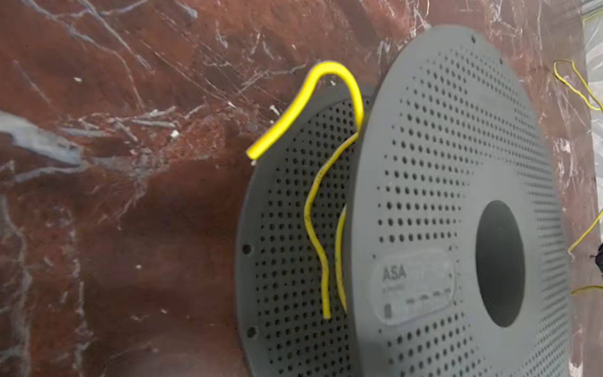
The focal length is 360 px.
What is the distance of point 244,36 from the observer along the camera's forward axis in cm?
16.6

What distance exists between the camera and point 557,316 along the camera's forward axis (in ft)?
0.570

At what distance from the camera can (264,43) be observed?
0.562 ft

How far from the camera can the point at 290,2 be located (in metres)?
0.184

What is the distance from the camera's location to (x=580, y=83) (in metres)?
0.554

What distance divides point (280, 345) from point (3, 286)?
85 millimetres

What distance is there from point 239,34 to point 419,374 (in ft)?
0.467

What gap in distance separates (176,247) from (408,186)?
0.082 metres

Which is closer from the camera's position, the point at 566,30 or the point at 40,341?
the point at 40,341

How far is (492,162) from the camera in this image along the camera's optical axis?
15.1 cm

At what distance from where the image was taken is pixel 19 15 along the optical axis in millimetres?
124

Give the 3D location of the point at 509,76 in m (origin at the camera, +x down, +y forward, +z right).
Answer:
(-0.055, 0.174, 0.109)

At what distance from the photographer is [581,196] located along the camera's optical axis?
48.0 centimetres

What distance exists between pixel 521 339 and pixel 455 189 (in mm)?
82

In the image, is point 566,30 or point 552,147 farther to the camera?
point 566,30

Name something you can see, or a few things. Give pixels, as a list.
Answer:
- yellow cable (325,286)

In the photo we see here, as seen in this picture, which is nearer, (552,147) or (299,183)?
(299,183)

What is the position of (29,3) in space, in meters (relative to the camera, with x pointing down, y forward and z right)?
(-0.048, 0.126, -0.074)
